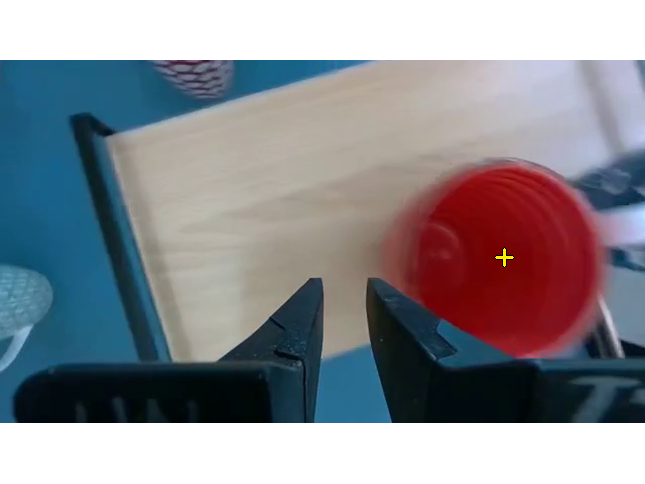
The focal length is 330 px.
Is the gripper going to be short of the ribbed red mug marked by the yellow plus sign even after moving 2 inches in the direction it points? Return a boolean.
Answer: true
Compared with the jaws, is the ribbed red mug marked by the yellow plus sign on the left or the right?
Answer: right
